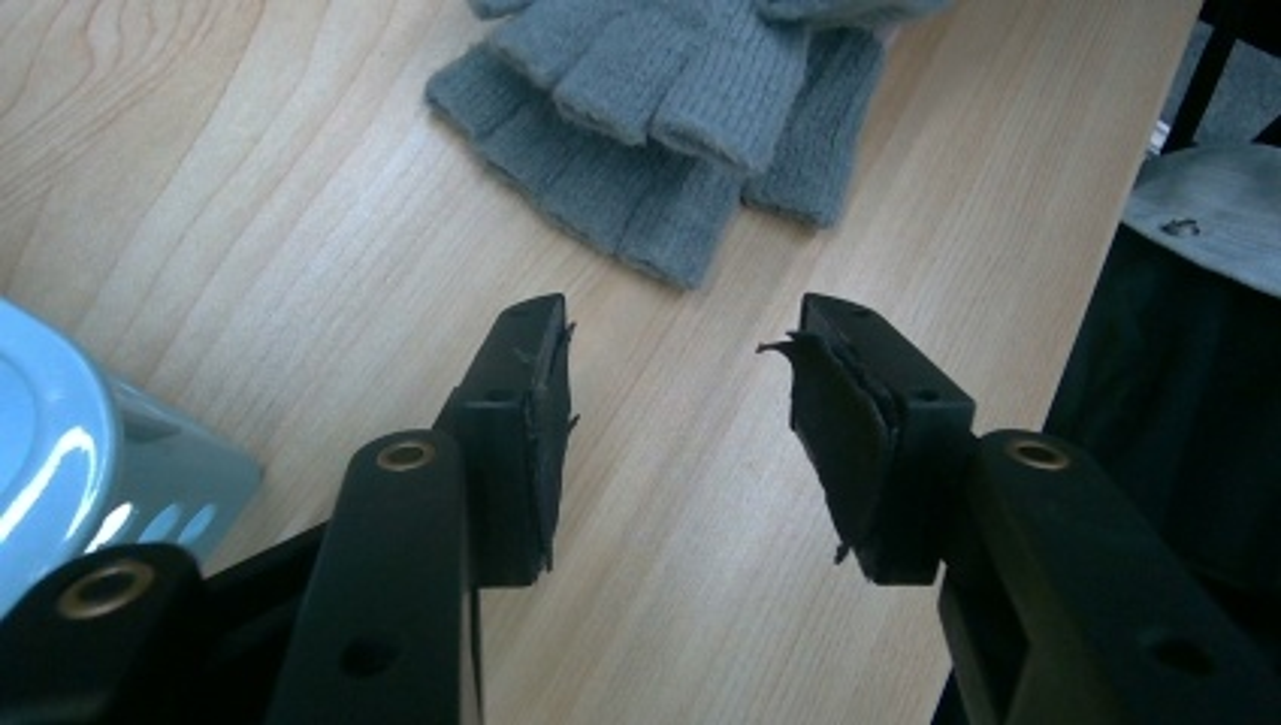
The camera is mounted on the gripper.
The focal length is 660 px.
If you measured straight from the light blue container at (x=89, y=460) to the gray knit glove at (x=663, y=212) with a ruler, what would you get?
about 13.8 centimetres
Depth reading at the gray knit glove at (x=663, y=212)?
about 18.2 centimetres
